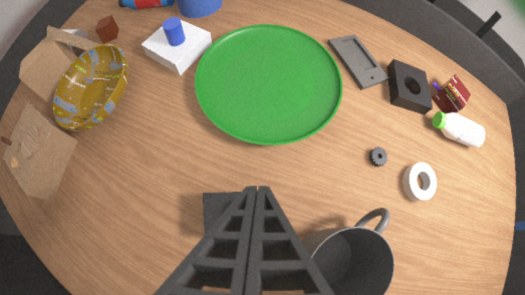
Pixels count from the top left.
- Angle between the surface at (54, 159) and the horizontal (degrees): 90°
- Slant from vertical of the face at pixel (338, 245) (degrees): 90°
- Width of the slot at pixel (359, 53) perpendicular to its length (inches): 1.3 inches
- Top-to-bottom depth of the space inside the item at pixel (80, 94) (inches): 1.8 inches
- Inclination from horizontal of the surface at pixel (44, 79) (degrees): 90°
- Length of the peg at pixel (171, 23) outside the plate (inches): 1.5 inches
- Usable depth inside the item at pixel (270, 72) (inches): 0.7 inches
